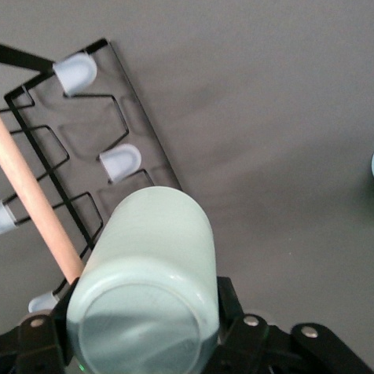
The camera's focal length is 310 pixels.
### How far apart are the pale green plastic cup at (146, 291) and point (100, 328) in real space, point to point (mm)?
24 millimetres

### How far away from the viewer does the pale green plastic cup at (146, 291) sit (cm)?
11.5 centimetres

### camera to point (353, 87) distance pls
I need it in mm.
343 millimetres

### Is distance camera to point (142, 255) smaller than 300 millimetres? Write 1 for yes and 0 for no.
1

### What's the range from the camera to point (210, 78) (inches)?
13.1 inches

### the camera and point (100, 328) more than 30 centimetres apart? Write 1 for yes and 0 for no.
0

